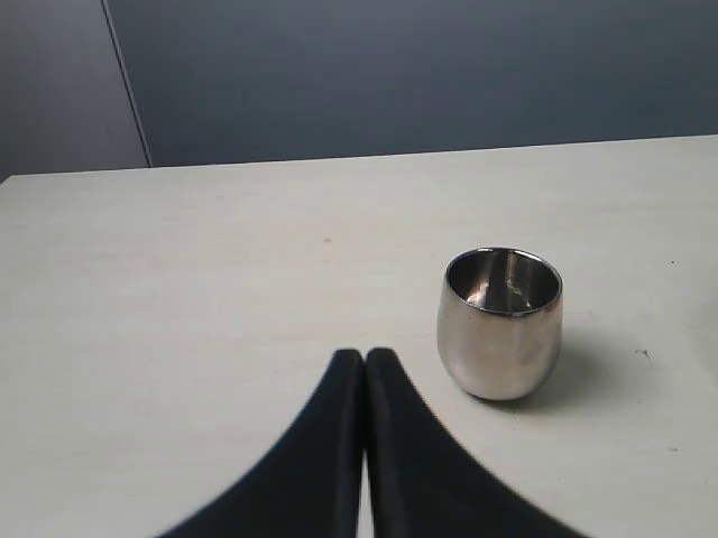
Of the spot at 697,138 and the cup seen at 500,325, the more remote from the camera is the spot at 697,138.
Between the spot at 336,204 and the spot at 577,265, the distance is 0.261 m.
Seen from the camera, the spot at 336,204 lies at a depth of 0.620 m.
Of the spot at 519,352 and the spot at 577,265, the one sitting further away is the spot at 577,265.
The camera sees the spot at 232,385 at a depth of 0.389 m.
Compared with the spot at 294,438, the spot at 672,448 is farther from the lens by 0.247 m.
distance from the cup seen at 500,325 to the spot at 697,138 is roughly 0.575 m
